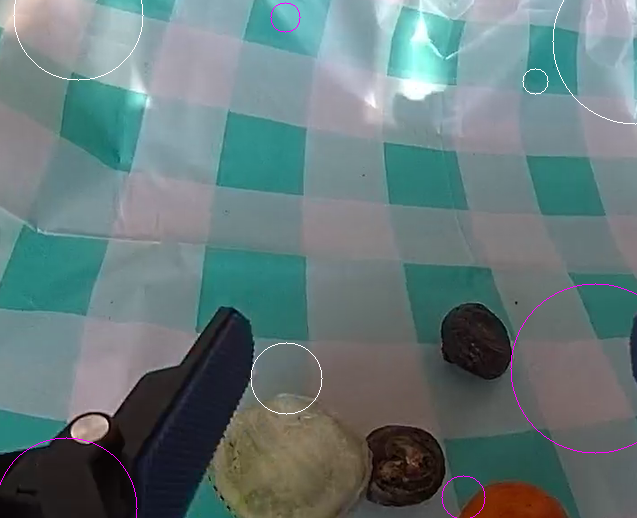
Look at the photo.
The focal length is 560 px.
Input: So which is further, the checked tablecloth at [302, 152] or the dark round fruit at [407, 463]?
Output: The checked tablecloth sits farther back.
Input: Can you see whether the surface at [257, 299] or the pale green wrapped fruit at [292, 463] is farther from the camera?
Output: The surface at [257, 299].
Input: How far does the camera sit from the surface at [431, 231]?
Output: Somewhere near 349 mm.
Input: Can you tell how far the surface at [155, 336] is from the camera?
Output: 262 mm, roughly.
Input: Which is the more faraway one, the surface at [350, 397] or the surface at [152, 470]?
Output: Probably the surface at [350, 397].
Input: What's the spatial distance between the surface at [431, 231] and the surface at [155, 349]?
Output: ~187 mm
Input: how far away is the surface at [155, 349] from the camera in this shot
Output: 257 mm or so.
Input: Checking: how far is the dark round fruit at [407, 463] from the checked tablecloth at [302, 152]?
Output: 226 mm
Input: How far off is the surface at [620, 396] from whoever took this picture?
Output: Roughly 269 mm from the viewpoint.
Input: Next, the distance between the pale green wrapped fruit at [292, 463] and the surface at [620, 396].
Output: That's roughly 189 mm.
